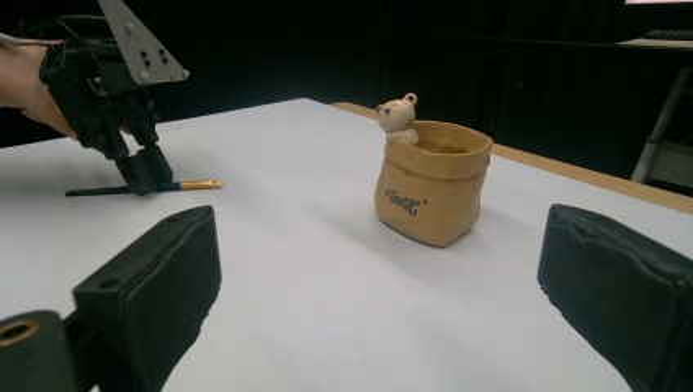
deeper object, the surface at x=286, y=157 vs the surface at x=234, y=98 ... The surface at x=234, y=98.
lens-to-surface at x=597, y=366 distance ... 18 cm.
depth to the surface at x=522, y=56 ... 147 cm.
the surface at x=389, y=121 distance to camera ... 26 cm.
